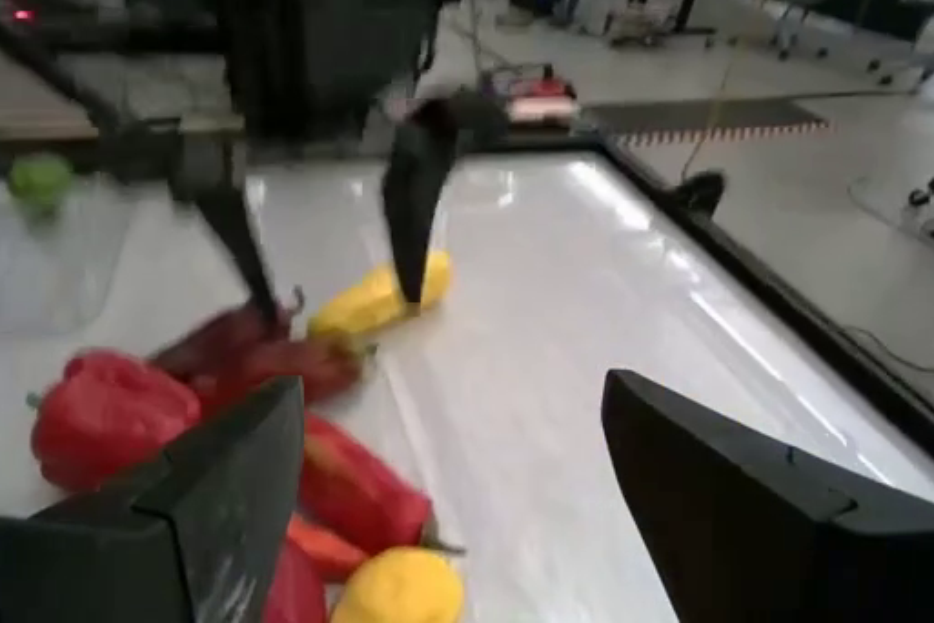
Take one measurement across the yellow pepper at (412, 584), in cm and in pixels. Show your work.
True size ≈ 5.0 cm
Opposite edges: (346, 584), (461, 584)
Apparent size = 461 - 346 = 115 px
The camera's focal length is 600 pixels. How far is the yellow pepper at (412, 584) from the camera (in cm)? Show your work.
Depth = focal length × true size / apparent size = 600 × 5.0 / 115 = 26.1 cm
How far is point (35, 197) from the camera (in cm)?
50.8
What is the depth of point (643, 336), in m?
0.464
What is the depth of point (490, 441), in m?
0.373
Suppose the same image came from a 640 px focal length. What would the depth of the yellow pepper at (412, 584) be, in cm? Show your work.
Depth = focal length × true size / apparent size = 640 × 5.0 / 115 = 27.8 cm
